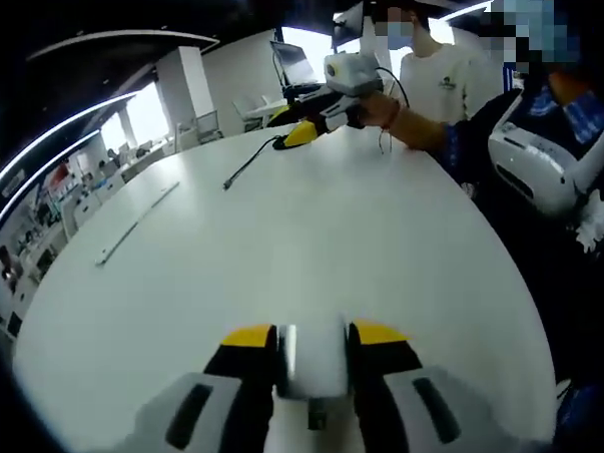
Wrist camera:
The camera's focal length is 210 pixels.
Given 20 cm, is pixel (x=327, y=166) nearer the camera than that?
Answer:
No
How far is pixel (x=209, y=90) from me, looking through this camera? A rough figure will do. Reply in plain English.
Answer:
Along the camera's viewing axis, pixel (x=209, y=90) is 417 cm out.
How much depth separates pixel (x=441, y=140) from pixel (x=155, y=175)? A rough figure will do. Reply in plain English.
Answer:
In this image, pixel (x=155, y=175) is behind pixel (x=441, y=140) by roughly 32 cm.
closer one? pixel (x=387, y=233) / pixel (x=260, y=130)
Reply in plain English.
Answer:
Pixel (x=387, y=233) and pixel (x=260, y=130) differ in depth, and the closer of them is pixel (x=387, y=233).
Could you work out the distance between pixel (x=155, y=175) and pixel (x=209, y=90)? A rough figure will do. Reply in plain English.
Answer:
The straight-line distance between pixel (x=155, y=175) and pixel (x=209, y=90) is 509 cm.
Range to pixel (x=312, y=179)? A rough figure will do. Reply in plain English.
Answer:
The range from the camera to pixel (x=312, y=179) is 32 cm.
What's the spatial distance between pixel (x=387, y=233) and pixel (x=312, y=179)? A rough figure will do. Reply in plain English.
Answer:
The estimated distance from pixel (x=312, y=179) to pixel (x=387, y=233) is 16 cm.
